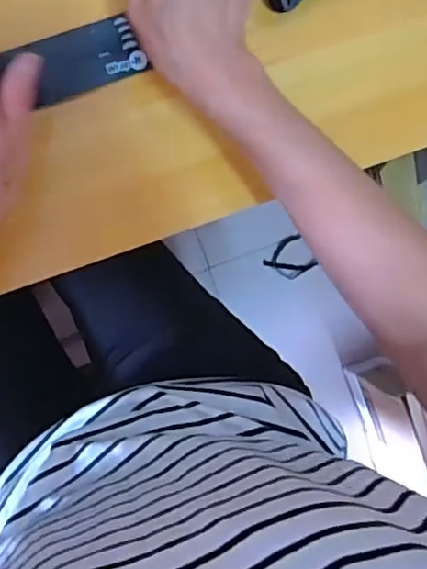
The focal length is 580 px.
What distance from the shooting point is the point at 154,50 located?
33.5 centimetres

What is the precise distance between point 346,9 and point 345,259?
0.250 m

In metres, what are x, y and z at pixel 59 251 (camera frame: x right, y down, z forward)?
(-0.111, -0.024, 0.407)

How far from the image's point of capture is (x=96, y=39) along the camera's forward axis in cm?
38.4

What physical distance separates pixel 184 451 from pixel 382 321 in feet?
0.475

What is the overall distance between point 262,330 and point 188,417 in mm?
526

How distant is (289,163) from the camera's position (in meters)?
0.341

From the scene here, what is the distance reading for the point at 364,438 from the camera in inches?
36.60

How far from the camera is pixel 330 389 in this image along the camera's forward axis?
0.940 meters

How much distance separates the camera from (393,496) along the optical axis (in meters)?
0.302

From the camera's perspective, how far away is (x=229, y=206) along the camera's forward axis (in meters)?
0.419

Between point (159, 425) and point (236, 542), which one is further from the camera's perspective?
point (159, 425)

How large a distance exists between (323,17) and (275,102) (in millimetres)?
187

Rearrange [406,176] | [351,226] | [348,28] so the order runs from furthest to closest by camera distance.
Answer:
[406,176] > [348,28] > [351,226]

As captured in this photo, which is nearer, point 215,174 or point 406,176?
point 215,174

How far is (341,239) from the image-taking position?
345 millimetres

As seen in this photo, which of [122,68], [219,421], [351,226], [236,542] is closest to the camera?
[236,542]

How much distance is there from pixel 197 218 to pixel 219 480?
0.175 meters

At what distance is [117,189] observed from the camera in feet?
1.384

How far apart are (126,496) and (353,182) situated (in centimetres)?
22.8

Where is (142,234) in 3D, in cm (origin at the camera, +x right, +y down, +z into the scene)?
(-5.2, -3.7, 42.0)

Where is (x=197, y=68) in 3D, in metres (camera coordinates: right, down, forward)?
(-0.009, -0.129, 0.332)

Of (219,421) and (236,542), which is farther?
(219,421)
